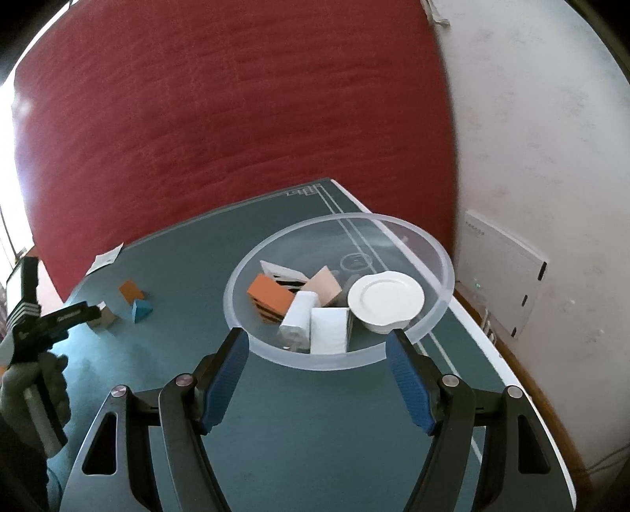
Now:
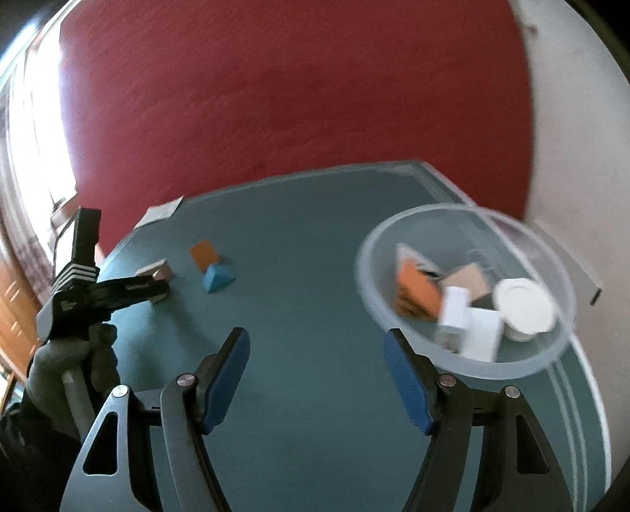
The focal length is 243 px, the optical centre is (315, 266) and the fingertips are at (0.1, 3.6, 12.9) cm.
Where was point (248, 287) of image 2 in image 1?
[164, 316]
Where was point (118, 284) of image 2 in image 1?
[53, 316]
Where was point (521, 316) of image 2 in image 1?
[381, 308]
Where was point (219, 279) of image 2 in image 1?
[140, 311]
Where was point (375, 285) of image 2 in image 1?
[237, 300]
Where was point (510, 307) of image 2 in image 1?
[368, 301]
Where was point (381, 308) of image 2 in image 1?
[233, 318]
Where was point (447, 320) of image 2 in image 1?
[286, 322]
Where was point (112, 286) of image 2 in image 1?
[50, 319]
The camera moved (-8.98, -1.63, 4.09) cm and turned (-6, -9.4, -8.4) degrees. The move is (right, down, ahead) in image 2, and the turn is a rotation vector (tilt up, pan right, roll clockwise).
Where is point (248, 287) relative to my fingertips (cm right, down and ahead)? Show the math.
Match in image 1: (164, 316)
Lens distortion: too large to triangulate
Depth ≈ 26.5 cm
Right of the camera ≈ -7.6 cm
Down from the camera ≈ 2.4 cm
Offset = (right, down, depth) - fingertips = (-7.6, 2.4, 26.5) - (0.1, 3.6, 12.9) = (-7.7, -1.2, 13.6) cm
Between the fingers? no
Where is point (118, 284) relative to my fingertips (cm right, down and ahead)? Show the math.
Match in image 1: (53, 316)
Lens distortion: too large to triangulate
Depth ≈ 17.4 cm
Right of the camera ≈ -18.8 cm
Down from the camera ≈ 1.7 cm
Offset = (right, down, depth) - fingertips = (-18.8, 1.7, 17.4) - (0.1, 3.6, 12.9) = (-18.9, -1.9, 4.5) cm
Between the fingers? no
